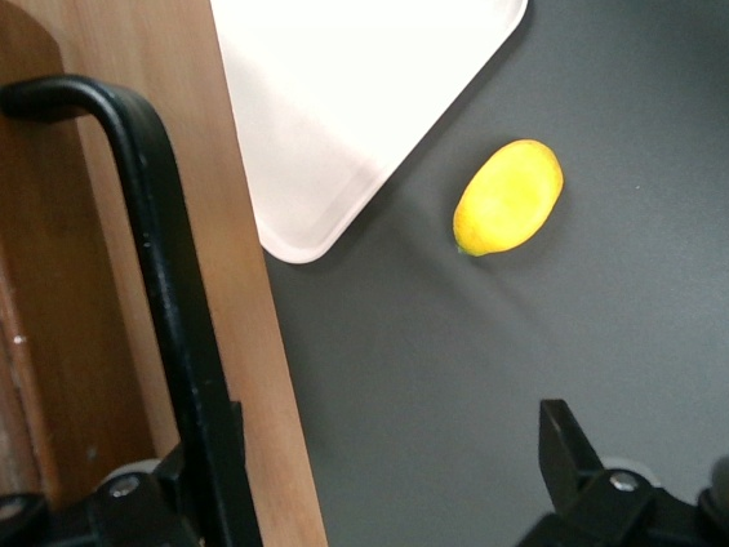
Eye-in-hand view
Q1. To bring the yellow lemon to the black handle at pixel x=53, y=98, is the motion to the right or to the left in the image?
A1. left

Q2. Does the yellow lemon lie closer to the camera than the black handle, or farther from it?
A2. farther

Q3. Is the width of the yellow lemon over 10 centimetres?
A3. no

